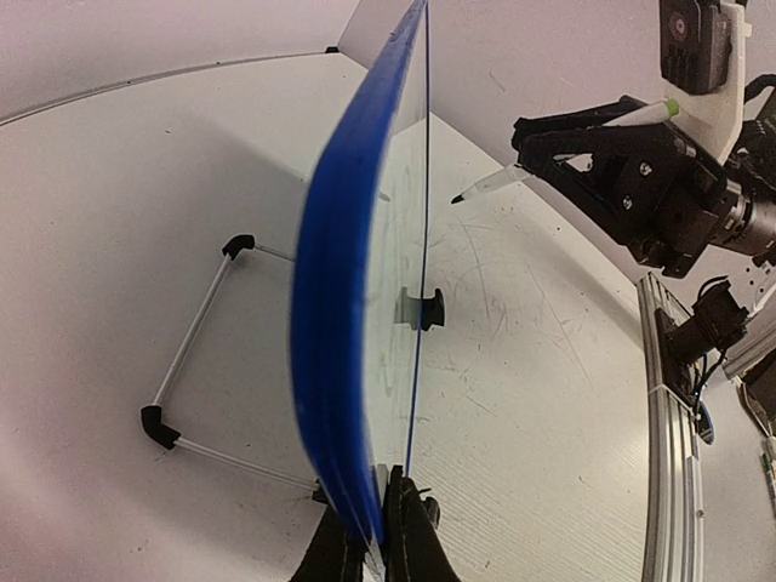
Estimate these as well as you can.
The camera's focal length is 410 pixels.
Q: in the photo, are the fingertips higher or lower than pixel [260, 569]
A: higher
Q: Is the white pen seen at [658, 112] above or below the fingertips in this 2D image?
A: above
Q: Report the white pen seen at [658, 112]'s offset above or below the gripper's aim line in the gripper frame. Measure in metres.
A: up by 0.095
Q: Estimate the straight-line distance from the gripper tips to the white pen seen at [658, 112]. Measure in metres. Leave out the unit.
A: 0.213
